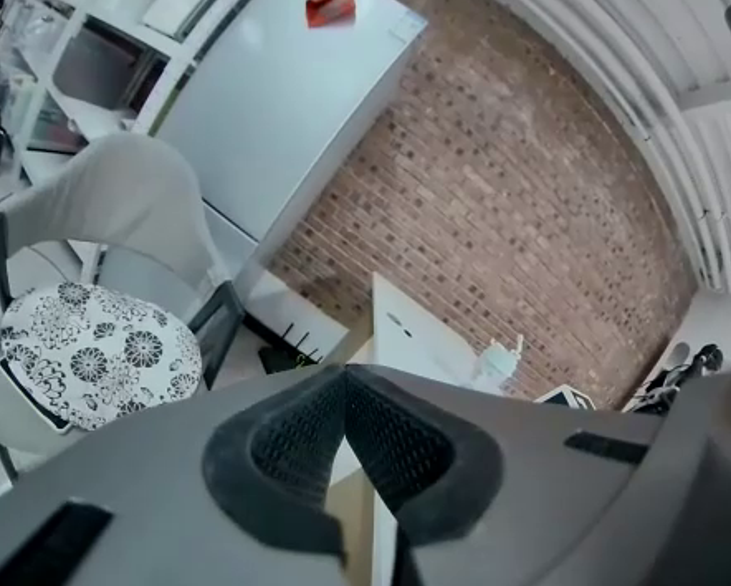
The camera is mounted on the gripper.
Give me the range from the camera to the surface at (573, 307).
146.7 cm

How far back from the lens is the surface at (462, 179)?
119.4 cm

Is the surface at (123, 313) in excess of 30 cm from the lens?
yes

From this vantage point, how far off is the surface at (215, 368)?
51.6 cm

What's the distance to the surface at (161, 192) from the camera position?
45.0 cm

